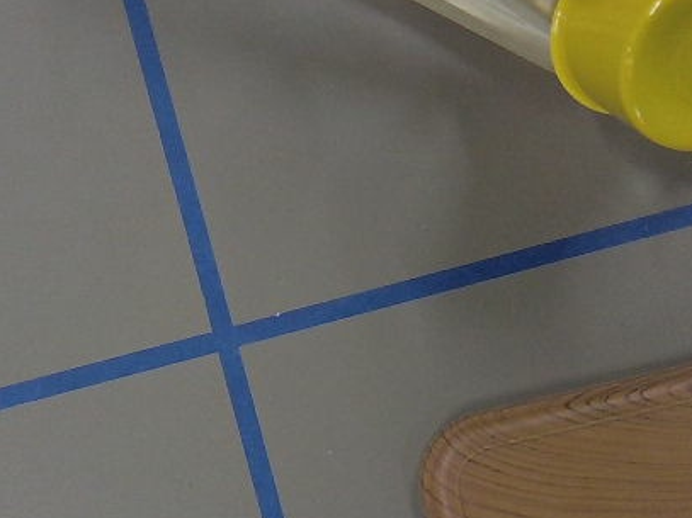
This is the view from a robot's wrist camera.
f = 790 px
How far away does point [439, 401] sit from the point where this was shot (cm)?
About 37.3 centimeters
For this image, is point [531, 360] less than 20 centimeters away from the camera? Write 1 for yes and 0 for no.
0
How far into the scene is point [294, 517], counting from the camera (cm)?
About 36.2 centimeters
